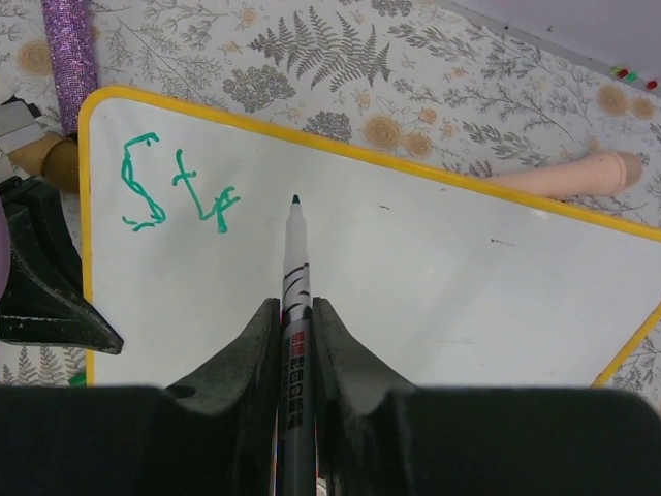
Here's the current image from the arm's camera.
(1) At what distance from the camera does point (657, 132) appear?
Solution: Somewhere near 55.7 cm.
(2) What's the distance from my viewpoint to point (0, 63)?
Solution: It's roughly 41.8 cm from the lens.
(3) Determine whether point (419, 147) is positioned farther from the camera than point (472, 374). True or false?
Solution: True.
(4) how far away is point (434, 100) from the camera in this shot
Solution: It's about 50.6 cm away.
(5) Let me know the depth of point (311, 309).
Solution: Around 13.1 cm.
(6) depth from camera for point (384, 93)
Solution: The depth is 49.5 cm.
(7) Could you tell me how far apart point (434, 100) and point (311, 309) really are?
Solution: About 43.3 cm, straight-line.
